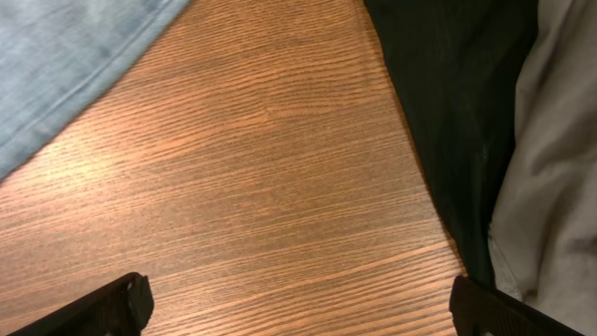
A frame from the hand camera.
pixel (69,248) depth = 9.2 inches
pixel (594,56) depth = 7.3 inches
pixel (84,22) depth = 8.4 inches
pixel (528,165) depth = 8.1 inches
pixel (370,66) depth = 9.0 inches
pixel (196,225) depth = 9.3 inches
